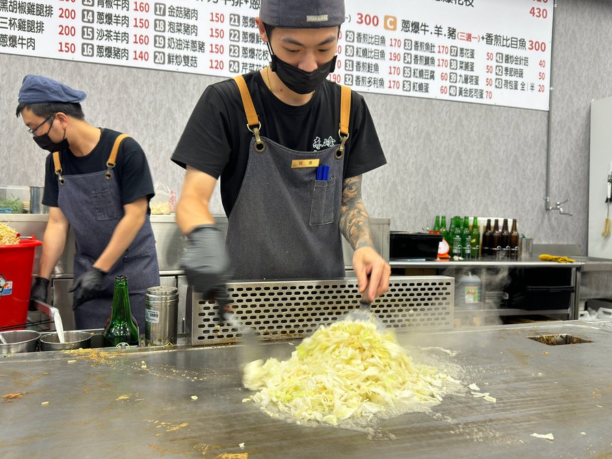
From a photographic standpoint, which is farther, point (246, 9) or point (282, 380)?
point (246, 9)

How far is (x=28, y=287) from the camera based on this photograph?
2.32m

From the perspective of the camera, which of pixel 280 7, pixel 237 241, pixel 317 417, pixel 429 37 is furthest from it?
pixel 429 37

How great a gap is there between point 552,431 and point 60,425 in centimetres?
103

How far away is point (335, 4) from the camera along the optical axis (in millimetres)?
1614

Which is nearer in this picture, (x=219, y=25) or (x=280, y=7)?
(x=280, y=7)

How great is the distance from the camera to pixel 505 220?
15.3 feet

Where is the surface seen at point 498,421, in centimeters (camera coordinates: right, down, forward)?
(43, 42, 115)

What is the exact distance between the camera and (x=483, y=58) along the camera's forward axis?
15.8 feet

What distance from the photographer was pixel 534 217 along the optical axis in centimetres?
512

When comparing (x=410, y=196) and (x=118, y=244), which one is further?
(x=410, y=196)

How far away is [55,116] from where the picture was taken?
2.56 meters

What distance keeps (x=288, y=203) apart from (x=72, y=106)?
57.7 inches

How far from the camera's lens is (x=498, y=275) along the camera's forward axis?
4.20 m

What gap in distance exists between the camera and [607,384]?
1381mm

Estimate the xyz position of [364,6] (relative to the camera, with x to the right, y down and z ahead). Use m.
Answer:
(0.50, -1.91, 4.40)

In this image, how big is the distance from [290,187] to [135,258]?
126 cm

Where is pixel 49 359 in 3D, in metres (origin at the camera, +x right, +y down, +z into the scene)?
(-0.73, 0.37, 1.44)

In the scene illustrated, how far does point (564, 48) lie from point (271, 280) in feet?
15.5

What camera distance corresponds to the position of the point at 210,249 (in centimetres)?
143

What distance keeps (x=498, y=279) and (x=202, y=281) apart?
3.41m

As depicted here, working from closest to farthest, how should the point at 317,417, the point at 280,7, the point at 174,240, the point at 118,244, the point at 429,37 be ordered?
the point at 317,417 → the point at 280,7 → the point at 118,244 → the point at 174,240 → the point at 429,37

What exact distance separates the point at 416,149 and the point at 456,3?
1.37 m
